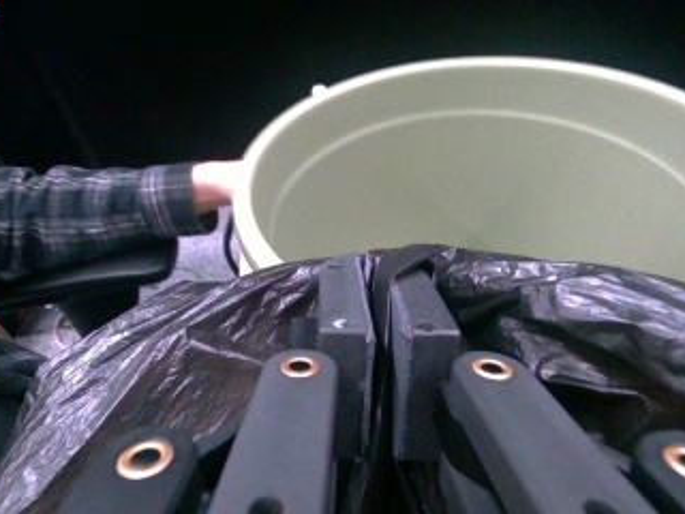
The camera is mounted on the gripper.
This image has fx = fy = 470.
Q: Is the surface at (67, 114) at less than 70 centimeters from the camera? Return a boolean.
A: False
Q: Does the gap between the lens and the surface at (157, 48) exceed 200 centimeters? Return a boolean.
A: False
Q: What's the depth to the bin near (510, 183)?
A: 29.8 centimeters
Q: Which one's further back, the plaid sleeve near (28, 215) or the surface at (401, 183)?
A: The plaid sleeve near (28, 215)
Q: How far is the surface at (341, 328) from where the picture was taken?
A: 7.8 centimeters
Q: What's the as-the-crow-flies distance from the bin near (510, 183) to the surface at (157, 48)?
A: 107.3 centimeters
